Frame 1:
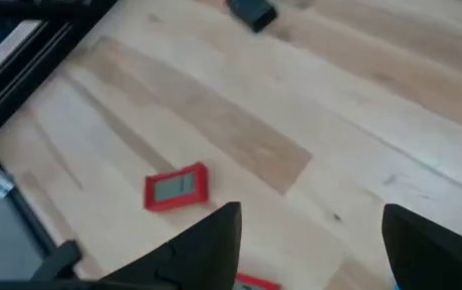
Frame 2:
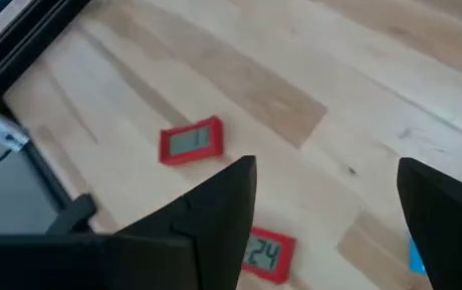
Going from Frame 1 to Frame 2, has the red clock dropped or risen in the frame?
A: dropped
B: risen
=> B
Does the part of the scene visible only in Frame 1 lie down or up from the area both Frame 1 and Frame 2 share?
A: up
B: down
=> A
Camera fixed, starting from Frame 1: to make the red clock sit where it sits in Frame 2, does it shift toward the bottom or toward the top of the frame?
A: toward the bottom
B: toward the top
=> B
